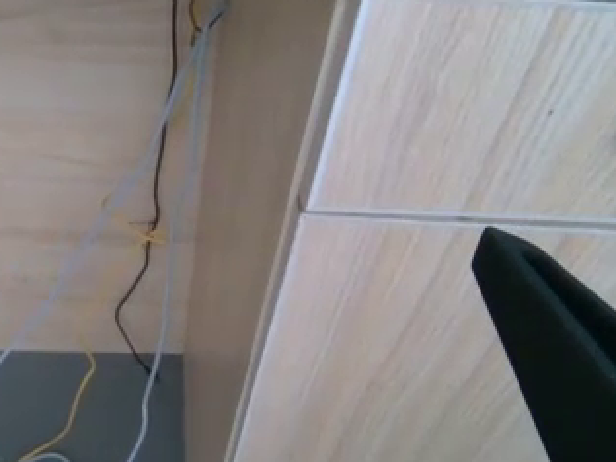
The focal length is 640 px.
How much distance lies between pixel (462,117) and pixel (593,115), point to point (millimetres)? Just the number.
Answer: 60
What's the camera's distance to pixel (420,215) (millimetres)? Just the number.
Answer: 364
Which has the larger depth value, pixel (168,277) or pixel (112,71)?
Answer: pixel (168,277)
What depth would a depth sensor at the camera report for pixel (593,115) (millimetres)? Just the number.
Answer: 335
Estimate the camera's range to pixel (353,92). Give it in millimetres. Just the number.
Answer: 304
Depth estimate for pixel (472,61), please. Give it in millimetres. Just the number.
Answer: 304
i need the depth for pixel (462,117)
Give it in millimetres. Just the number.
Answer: 324
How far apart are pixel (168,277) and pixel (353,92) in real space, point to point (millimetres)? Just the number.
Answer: 843
